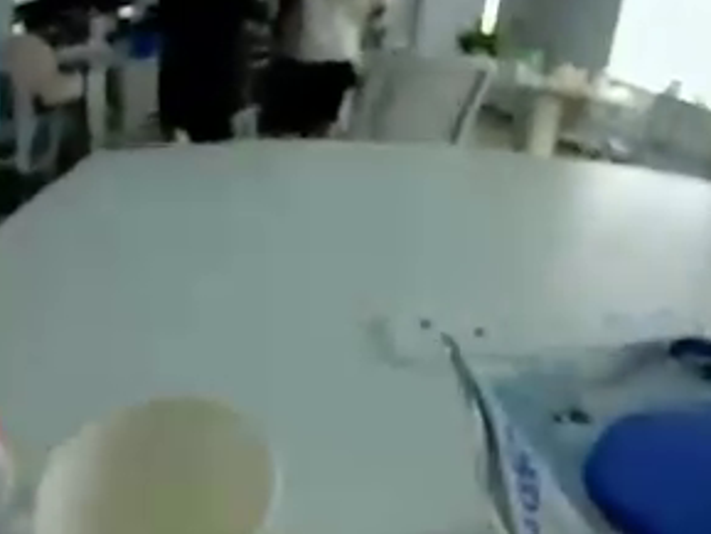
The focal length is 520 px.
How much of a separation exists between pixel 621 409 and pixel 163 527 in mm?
156

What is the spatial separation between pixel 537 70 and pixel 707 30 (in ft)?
4.052

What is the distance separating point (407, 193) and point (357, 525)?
0.452m

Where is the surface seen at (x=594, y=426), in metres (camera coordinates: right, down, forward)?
(0.077, 0.052, 0.152)

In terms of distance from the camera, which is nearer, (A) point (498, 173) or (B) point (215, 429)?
(B) point (215, 429)

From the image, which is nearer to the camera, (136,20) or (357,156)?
(357,156)

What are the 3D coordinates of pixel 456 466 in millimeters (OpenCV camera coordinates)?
(44, 91, 224)

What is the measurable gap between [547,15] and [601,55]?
126.0 cm

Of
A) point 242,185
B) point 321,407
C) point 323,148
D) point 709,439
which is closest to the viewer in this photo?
point 709,439

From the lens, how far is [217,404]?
0.145 metres

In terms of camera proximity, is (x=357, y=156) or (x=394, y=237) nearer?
(x=394, y=237)

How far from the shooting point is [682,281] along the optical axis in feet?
1.408

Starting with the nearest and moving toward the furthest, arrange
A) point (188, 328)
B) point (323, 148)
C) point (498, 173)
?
point (188, 328), point (498, 173), point (323, 148)

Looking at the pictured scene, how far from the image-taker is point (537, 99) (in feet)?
11.082

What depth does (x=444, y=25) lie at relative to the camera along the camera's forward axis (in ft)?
16.359

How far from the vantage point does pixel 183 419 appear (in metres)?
0.145

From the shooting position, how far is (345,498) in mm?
208

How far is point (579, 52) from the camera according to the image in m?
4.245

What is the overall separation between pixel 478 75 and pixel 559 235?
1.096 metres

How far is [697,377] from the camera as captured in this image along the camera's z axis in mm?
171

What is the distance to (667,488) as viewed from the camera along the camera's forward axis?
0.420 feet

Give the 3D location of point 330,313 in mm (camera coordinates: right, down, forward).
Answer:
(-17, 30, 350)

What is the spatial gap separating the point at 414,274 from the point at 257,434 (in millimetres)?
283
